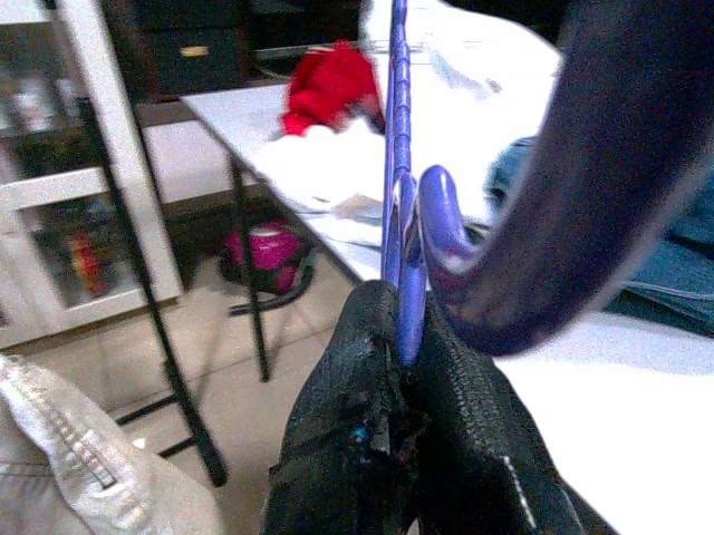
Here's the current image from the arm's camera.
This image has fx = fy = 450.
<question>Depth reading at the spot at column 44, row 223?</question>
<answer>roughly 114.7 cm</answer>
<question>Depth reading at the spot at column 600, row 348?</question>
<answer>roughly 28.4 cm</answer>
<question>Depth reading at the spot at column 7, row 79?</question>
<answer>roughly 99.8 cm</answer>
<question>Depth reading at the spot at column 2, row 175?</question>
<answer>roughly 103.4 cm</answer>
